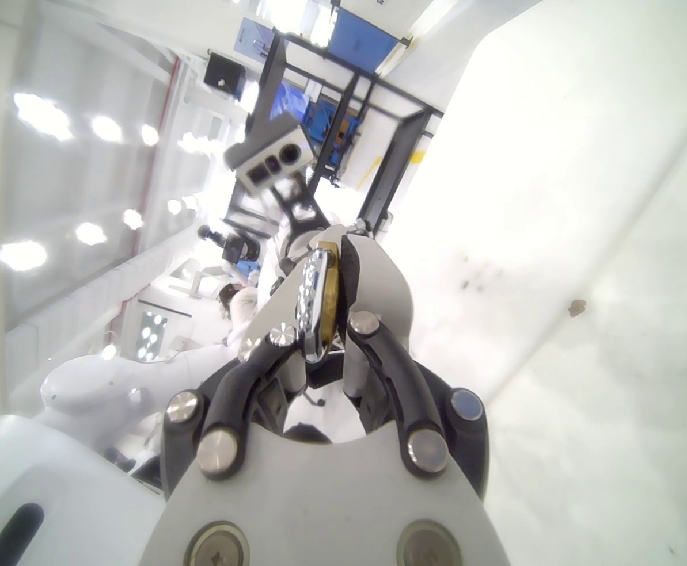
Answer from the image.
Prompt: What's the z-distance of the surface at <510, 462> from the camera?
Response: 22.4 cm.

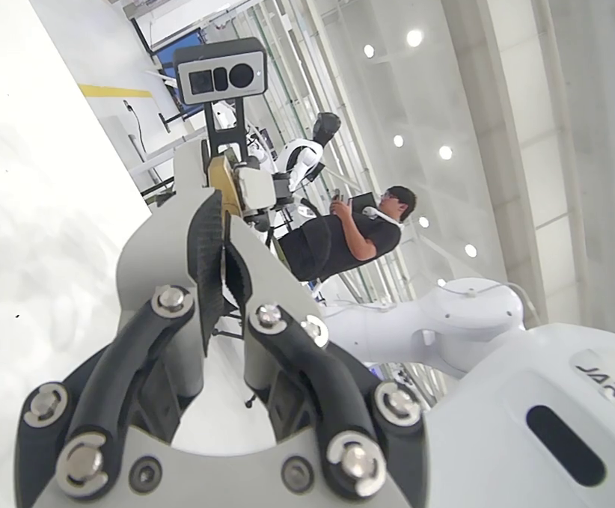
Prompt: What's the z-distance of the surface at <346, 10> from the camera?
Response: 496.4 cm.

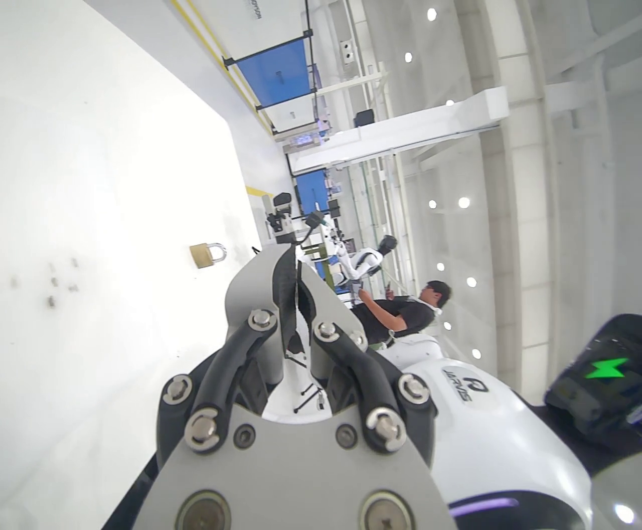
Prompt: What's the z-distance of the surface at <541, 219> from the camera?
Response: 294.5 cm.

